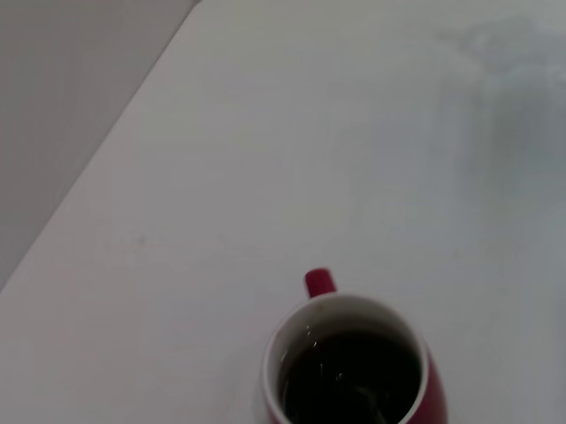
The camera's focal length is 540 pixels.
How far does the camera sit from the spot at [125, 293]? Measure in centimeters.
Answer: 43.3 cm or so.
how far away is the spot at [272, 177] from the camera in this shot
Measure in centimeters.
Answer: Looks like 47.4 cm.
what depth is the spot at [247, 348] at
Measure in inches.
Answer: About 14.7 in from the camera.
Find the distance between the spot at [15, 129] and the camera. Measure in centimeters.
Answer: The camera is 46.2 cm from the spot at [15, 129].
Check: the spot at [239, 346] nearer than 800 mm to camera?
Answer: Yes.
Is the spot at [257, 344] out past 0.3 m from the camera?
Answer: Yes.
